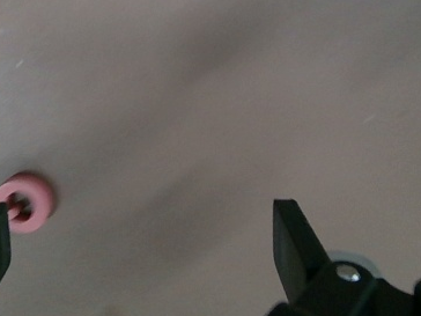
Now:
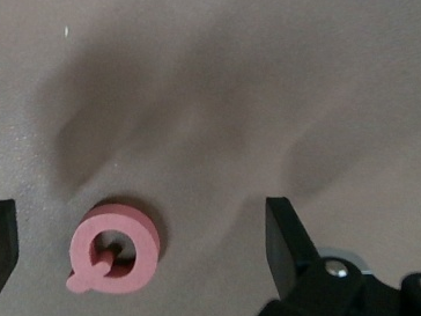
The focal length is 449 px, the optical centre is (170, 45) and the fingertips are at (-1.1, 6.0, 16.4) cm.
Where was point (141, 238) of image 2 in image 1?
[40, 200]
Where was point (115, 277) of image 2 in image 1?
[18, 221]
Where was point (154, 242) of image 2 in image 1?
[48, 204]
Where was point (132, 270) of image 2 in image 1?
[30, 218]
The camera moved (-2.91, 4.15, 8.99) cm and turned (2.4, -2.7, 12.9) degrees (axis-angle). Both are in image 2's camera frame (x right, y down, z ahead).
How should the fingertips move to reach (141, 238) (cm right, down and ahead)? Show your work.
In image 1: (40, 200)
Lens distortion: small
With the camera's turn undone = (40, 200) rotated by (-2.4, 2.7, -12.9) degrees = (101, 243)
Shift in x = 101 - 141 = -40 px
Pixels from centre = 101 - 170 = -69 px
Depth = (focal length * move right - pixels from centre * move ahead) / shift = (449 * (-2.91) - (-69) * 8.99) / (-40) = (-1306.59 - (-620.31)) / (-40) = -686.28 / (-40) = 17.2 cm
Right of the camera = (x - centre x) * depth / focal length = (141 - 170) * 17.2 / 449 = -1.1 cm
Down from the camera = (y - centre y) * depth / focal length = (238 - 45) * 17.2 / 449 = 7.4 cm
From the fingertips = (right, down, depth) - fingertips = (-1.1, 7.4, 17.2) - (-1.1, 6.0, 16.4) = (0.0, 1.4, 0.8) cm
Would the fingertips close on that exact spot? maybe
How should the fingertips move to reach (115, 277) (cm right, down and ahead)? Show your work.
In image 1: (18, 221)
Lens distortion: small
With the camera's turn undone = (18, 221) rotated by (-2.4, 2.7, -12.9) degrees = (84, 268)
Shift in x = 84 - 115 = -31 px
Pixels from centre = 84 - 170 = -86 px
Depth = (focal length * move right - pixels from centre * move ahead) / shift = (449 * (-2.91) - (-86) * 8.99) / (-31) = (-1306.59 - (-773.14)) / (-31) = -533.45 / (-31) = 17.2 cm
Right of the camera = (x - centre x) * depth / focal length = (115 - 170) * 17.2 / 449 = -2.1 cm
Down from the camera = (y - centre y) * depth / focal length = (277 - 45) * 17.2 / 449 = 8.9 cm
From the fingertips = (right, down, depth) - fingertips = (-2.1, 8.9, 17.2) - (-1.1, 6.0, 16.4) = (-1.0, 2.9, 0.8) cm
Would the fingertips close on that exact spot? no
